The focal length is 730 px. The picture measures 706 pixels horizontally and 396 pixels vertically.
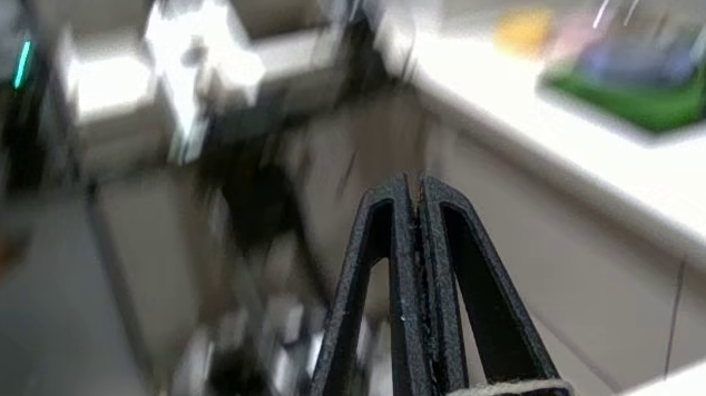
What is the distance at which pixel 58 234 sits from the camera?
1693mm

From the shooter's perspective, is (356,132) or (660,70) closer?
(660,70)

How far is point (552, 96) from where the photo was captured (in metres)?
1.23

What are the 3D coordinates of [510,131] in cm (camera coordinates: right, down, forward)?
(25.5, -10.6, 116.5)

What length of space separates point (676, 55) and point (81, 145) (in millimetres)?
1042

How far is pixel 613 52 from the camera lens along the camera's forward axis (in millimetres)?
1215

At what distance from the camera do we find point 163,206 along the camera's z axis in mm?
1772

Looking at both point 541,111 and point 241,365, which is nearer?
point 541,111

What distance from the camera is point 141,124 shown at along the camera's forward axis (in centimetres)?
140.7

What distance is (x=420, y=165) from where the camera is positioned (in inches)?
63.37

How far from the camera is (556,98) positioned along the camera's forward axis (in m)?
1.22

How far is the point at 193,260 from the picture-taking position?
6.094 ft

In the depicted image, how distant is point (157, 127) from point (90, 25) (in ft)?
2.01

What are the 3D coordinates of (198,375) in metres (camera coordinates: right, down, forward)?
(-0.348, 0.405, 1.624)

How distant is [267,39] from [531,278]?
0.85 meters

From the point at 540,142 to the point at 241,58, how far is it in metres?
0.58

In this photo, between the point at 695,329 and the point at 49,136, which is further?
the point at 49,136
